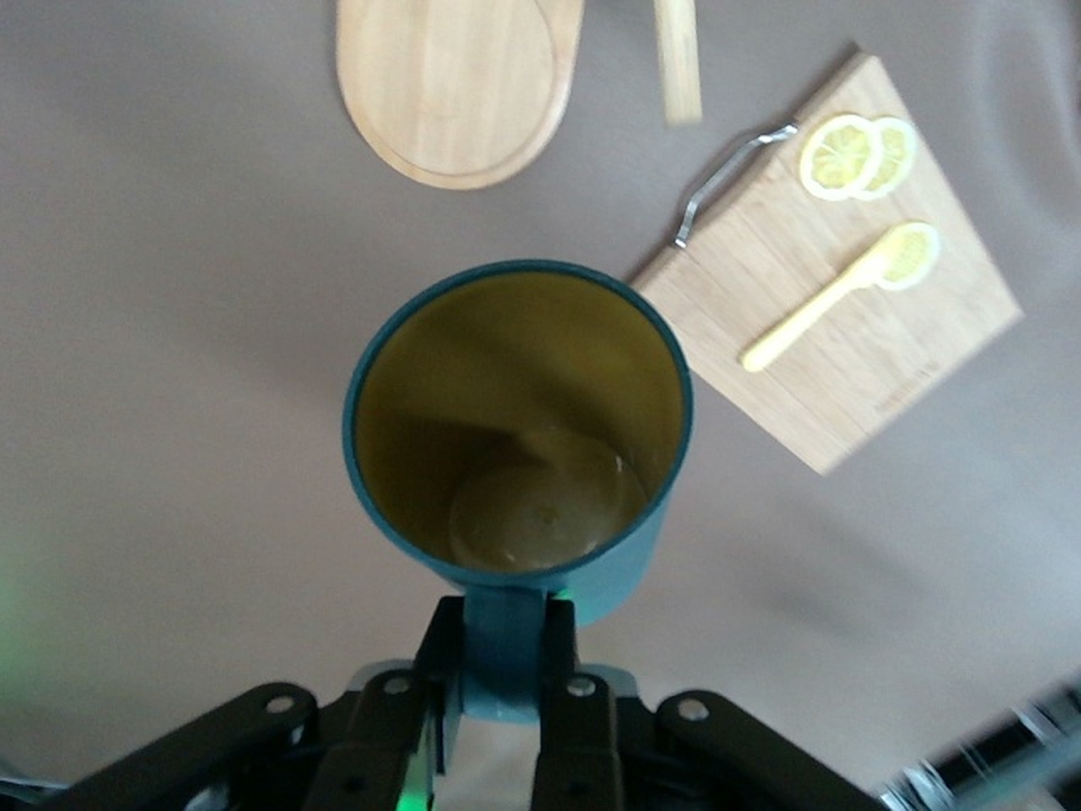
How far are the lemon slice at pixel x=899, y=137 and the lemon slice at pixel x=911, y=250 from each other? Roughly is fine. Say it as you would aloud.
One hundred two millimetres.
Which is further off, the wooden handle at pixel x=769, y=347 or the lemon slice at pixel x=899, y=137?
The wooden handle.
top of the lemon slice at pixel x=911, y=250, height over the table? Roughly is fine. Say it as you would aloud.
Twenty millimetres.
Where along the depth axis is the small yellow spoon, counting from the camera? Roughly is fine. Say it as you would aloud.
Five hundred thirty-five millimetres.
